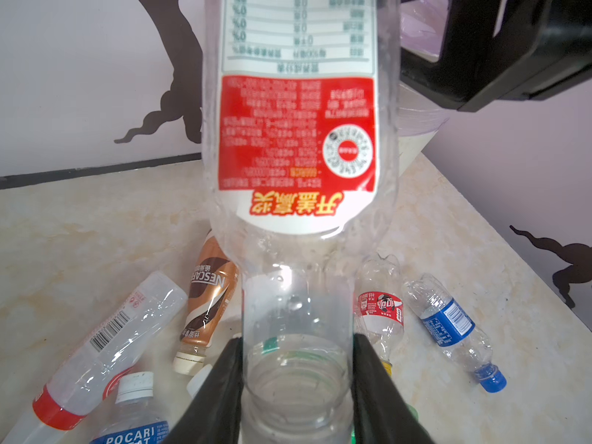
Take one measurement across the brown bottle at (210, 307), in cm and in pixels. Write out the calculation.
Physical size ~ 4.4 cm
Edges: (188, 300), (223, 312)
Size in pixels = sqrt((223 - 188)**2 + (312 - 300)**2) = 37 px
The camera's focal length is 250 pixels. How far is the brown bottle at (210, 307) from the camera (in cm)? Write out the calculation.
Distance from the camera = focal length * physical size / size in pixels = 250 * 4.4 / 37 = 29.7 cm
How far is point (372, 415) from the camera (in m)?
0.07
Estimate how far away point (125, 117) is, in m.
0.42
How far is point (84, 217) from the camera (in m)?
0.37
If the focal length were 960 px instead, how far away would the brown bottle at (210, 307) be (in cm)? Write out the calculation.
Distance from the camera = focal length * physical size / size in pixels = 960 * 4.4 / 37 = 114.2 cm
